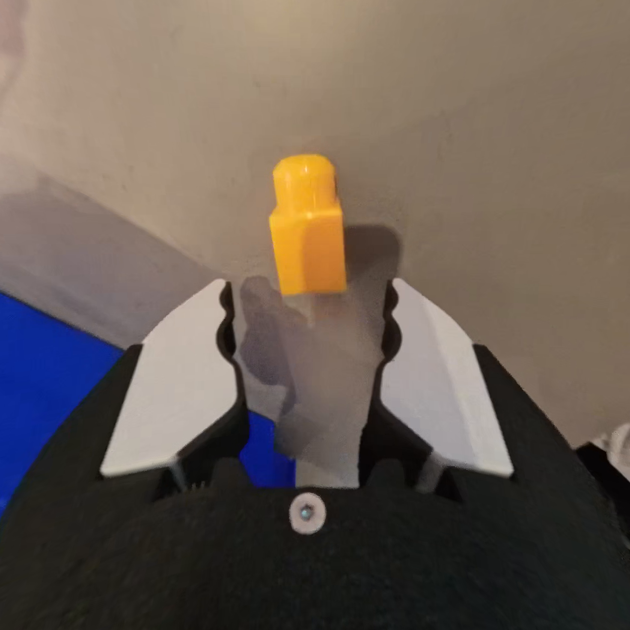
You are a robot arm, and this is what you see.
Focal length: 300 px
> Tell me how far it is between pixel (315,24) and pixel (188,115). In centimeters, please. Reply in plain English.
Pixel (188,115) lies at a distance from pixel (315,24) of about 6.5 centimeters.
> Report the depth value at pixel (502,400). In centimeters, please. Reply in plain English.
In this image, the depth of pixel (502,400) is roughly 7.4 centimeters.
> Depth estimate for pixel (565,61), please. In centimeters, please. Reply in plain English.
The depth of pixel (565,61) is 11.9 centimeters.
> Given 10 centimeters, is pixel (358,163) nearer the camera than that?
No.
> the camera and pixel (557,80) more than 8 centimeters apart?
Yes.
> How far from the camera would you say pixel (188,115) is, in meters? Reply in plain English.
From the viewpoint of this photo, pixel (188,115) is 0.132 meters away.
